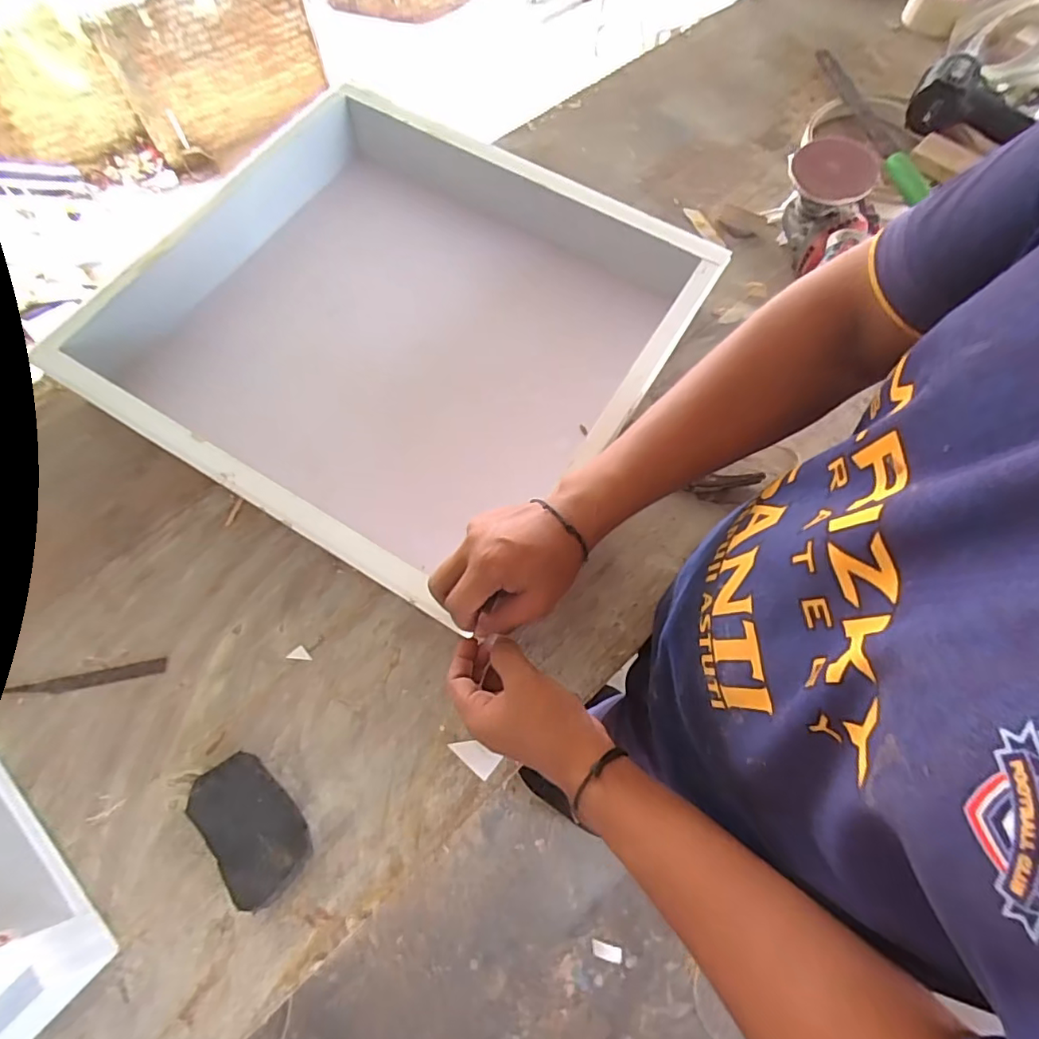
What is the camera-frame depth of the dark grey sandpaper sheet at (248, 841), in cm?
42.7
